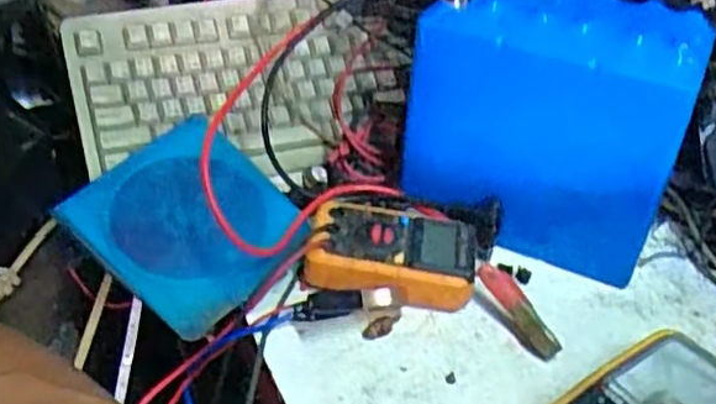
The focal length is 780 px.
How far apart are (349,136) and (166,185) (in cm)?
15.4

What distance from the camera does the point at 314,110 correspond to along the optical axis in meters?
0.658

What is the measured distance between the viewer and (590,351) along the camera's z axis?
0.507m

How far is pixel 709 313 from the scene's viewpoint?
1.770ft

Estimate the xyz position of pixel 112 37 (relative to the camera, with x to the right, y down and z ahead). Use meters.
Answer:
(-0.202, -0.135, 0.642)

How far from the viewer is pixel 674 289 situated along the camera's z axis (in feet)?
1.842

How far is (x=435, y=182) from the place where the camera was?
0.591 meters

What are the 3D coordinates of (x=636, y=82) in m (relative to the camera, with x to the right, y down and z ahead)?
(0.171, -0.074, 0.484)

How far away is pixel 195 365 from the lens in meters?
0.527

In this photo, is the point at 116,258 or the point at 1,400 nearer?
the point at 1,400

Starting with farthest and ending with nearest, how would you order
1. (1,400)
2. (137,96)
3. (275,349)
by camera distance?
(137,96), (275,349), (1,400)

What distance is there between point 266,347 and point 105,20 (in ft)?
1.047

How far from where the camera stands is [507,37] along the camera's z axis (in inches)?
20.02

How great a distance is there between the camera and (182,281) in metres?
0.529

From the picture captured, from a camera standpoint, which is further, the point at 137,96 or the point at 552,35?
the point at 137,96

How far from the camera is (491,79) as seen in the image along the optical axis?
53.0cm

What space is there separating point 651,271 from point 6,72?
2.235ft

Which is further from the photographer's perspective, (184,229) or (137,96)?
(137,96)

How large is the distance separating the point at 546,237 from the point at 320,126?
20.6 cm

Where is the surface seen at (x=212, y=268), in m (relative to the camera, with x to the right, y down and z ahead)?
(-0.099, 0.046, 0.536)

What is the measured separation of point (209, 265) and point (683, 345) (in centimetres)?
30.5

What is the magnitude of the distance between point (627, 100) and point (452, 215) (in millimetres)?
144

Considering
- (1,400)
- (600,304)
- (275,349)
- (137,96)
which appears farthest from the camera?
(137,96)
